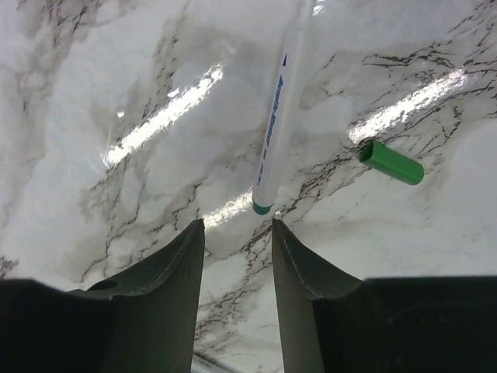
How far is it from the fingertips to the green-tipped white marker pen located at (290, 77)? Answer in a sentence.
Measured from the fingertips, the green-tipped white marker pen is 77 millimeters away.
Lateral shift needed to align the end effector with the small green plastic cap located at (377, 155)? Answer in a sentence.
To be in line with the small green plastic cap located at (377, 155), the fingertips should slide 69 millimeters right.
How much farther forward along the gripper's axis is the small green plastic cap located at (377, 155) than the fingertips? Answer in a sentence.
The gripper's remaining advance to be level with the small green plastic cap located at (377, 155) is 27 millimeters.
